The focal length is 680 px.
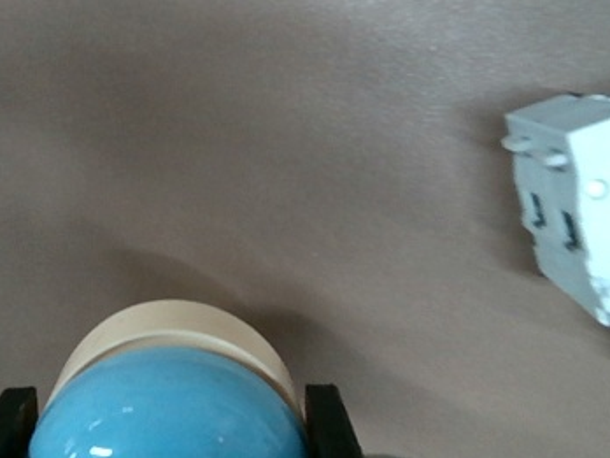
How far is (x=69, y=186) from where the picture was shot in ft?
0.54

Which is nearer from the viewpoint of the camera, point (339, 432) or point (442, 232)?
point (339, 432)

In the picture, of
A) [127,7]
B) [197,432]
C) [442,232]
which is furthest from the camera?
[442,232]

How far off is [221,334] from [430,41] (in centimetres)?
8.2

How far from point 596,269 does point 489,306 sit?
0.04m

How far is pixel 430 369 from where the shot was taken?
0.18 m

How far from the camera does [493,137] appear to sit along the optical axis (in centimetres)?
16.7

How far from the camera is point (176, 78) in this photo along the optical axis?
0.519 ft

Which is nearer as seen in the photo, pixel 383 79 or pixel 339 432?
pixel 339 432

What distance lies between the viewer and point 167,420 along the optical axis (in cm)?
12.3

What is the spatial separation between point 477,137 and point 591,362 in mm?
66

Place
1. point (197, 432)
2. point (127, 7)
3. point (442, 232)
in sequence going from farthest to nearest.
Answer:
point (442, 232)
point (127, 7)
point (197, 432)

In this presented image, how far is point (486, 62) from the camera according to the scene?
0.16m

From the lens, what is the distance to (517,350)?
0.18 metres

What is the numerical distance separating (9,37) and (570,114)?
0.415ft

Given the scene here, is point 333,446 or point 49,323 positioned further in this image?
point 49,323

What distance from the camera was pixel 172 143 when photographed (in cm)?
16.3

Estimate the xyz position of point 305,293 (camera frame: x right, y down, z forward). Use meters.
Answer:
(0.000, 0.016, 0.175)

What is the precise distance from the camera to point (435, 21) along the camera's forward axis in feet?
0.52

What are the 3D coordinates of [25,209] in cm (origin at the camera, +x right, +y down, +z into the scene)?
(-7.1, -0.5, 16.4)

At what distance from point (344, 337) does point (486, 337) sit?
36mm

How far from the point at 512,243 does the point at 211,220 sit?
0.07 m

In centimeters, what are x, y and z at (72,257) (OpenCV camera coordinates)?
(-5.9, 0.7, 16.9)
